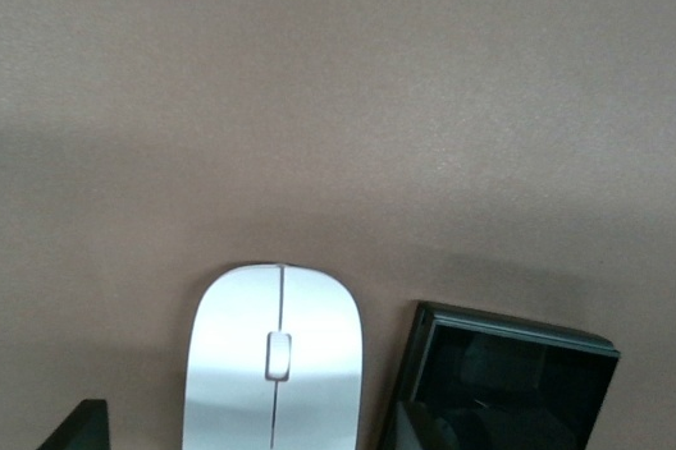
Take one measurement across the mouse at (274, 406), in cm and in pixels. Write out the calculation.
Real size ≈ 5.6 cm
Edge pixels: (184, 401), (359, 411)
Size in pixels = √((359 − 184)² + (411 − 401)²) = 175 px
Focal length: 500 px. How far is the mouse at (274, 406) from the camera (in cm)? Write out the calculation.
Depth = focal length × real size / size in pixels = 500 × 5.6 / 175 = 16.0 cm
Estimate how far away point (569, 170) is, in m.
0.174
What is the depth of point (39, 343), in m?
0.170
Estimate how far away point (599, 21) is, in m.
0.165
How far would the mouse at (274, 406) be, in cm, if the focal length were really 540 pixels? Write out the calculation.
Depth = focal length × real size / size in pixels = 540 × 5.6 / 175 = 17.3 cm
